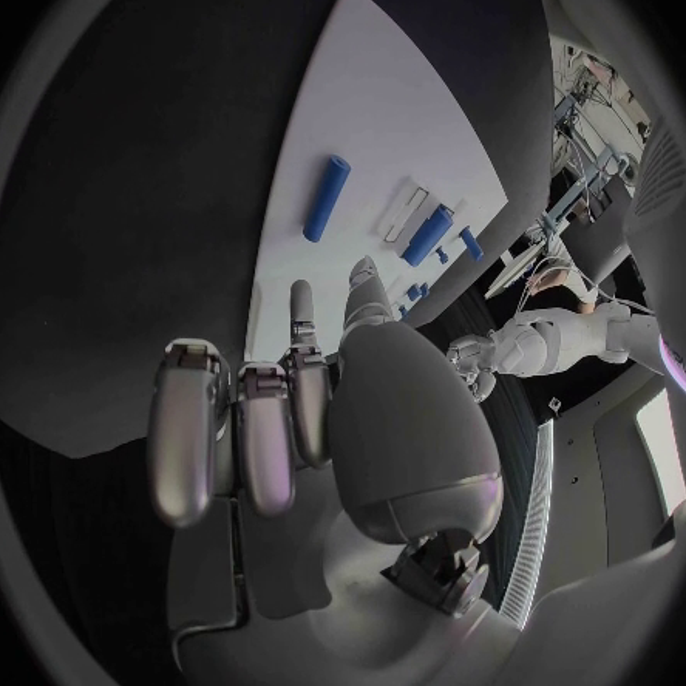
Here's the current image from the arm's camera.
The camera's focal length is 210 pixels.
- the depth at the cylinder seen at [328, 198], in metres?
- It's about 0.118 metres away.
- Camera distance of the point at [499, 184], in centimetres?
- The point at [499, 184] sits about 22.0 centimetres away.
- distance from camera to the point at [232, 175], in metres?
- It's 0.092 metres away.
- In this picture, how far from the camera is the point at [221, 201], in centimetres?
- 10.0 centimetres, roughly.
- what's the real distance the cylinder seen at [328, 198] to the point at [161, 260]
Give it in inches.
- About 4.5 inches, straight-line.
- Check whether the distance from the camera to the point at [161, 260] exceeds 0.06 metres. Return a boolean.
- true
